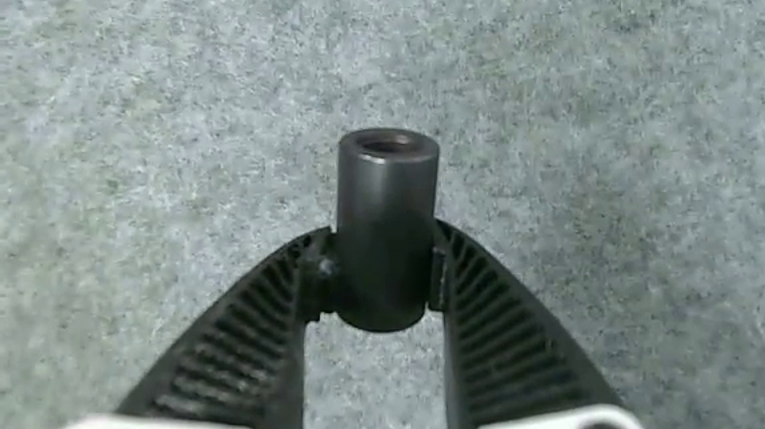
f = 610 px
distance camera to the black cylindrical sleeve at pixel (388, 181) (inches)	4.3
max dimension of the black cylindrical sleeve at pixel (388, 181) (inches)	1.6
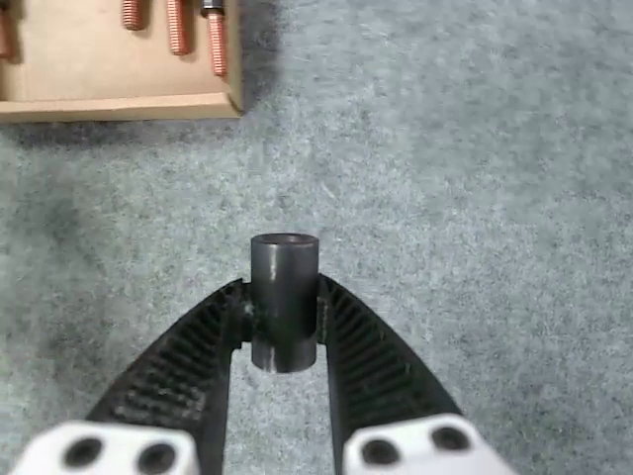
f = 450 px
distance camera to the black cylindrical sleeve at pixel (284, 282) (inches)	4.8
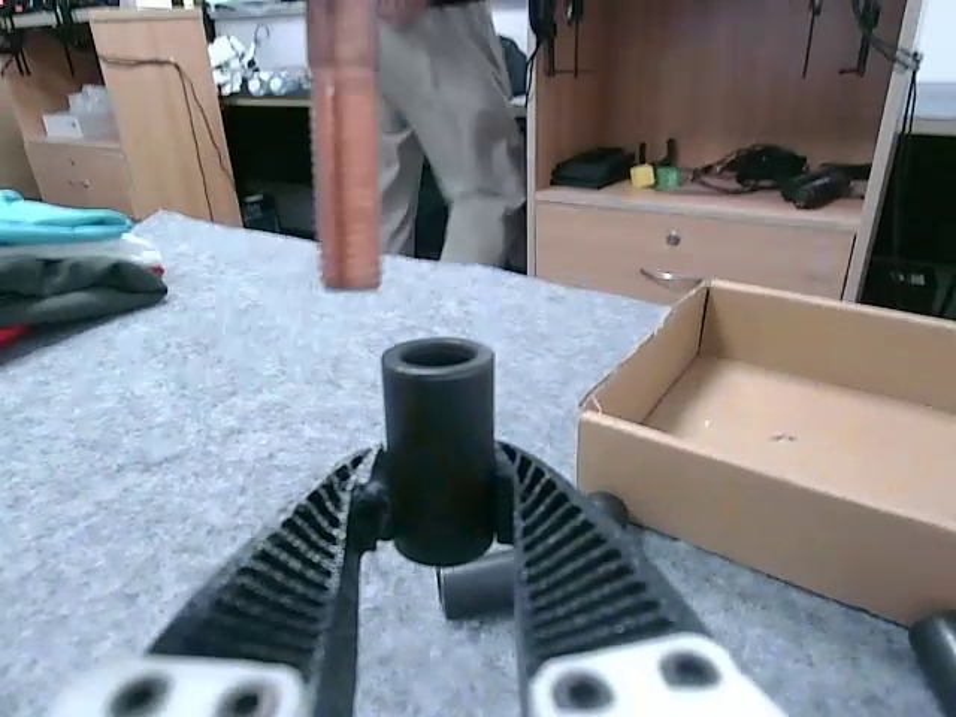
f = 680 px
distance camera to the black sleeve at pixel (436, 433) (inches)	4.5
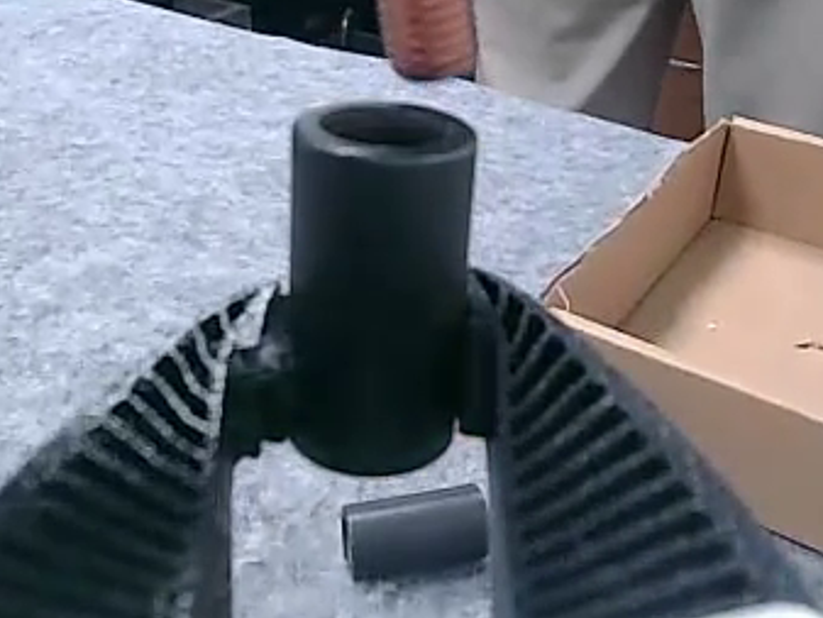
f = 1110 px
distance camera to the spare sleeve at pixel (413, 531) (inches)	10.2
